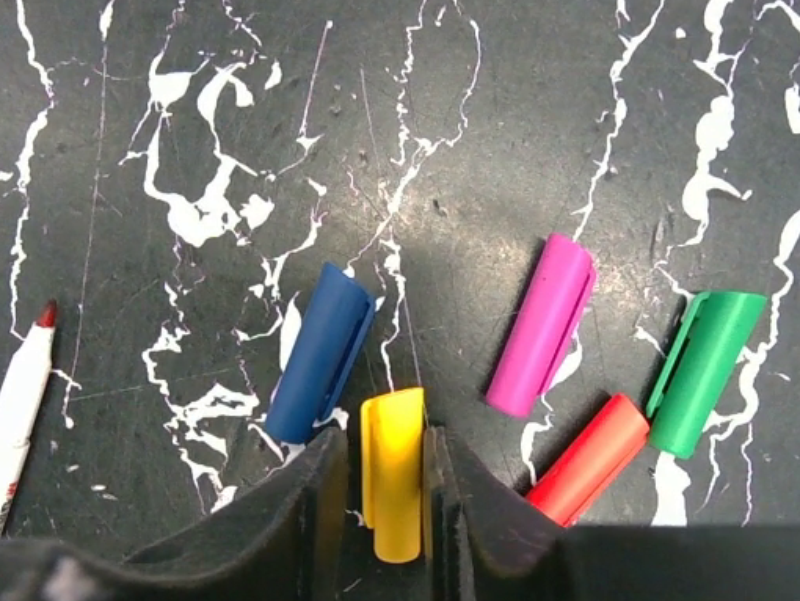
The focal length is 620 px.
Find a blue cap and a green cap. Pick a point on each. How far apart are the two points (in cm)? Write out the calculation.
Blue cap: at (342, 308), depth ≈ 13.7 cm
Green cap: at (719, 320), depth ≈ 14.1 cm
Difference in the image plane ≈ 8.6 cm
Depth difference = 14.1 − 13.7 = 0.4 cm
Distance = √(difference in the image plane² + depth difference²) = √(8.6² + 0.4²) = 8.6 cm
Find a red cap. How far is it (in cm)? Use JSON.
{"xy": [614, 435], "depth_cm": 14.4}
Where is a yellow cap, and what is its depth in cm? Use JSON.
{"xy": [394, 415], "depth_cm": 14.1}
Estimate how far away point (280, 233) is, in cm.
14.5
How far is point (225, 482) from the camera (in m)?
0.15
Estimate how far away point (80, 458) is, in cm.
15.2
